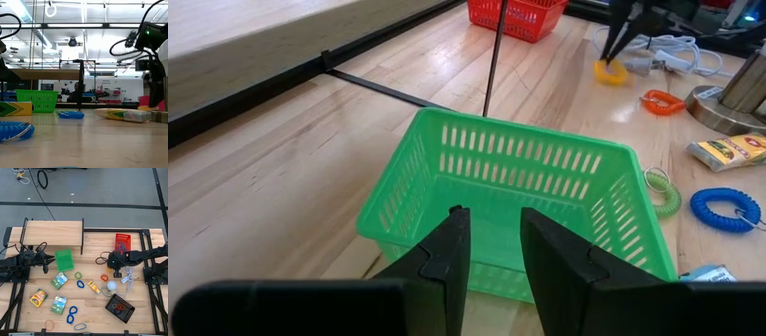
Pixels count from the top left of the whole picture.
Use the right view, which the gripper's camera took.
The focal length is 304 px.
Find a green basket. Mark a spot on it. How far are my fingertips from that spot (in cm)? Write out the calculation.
Where the fingertips would meet: pixel (497, 224), depth ≈ 11.0 cm
Green basket: pixel (513, 195), depth ≈ 24.8 cm
Ahead = object depth - fingertip depth = 24.8 - 11.0 = 13.8 cm
Right of the fingertips ≈ 2.6 cm
Down from the fingertips ≈ 0.1 cm
Total distance = sqrt(ahead^2 + right^2 + down^2) = sqrt(13.8^2 + 2.6^2 + 0.1^2) = 14.0 cm
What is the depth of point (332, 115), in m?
0.304
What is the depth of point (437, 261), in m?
0.067
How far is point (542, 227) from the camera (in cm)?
8.7
